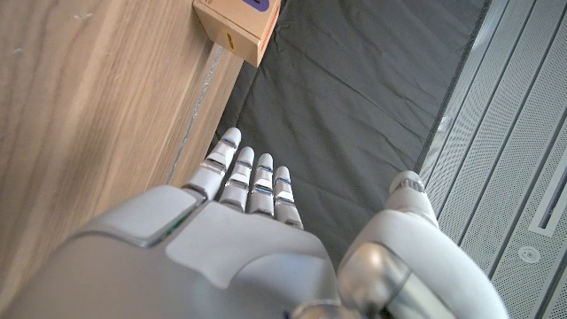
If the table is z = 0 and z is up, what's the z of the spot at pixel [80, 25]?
0.0 inches
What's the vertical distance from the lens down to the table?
5.3 inches
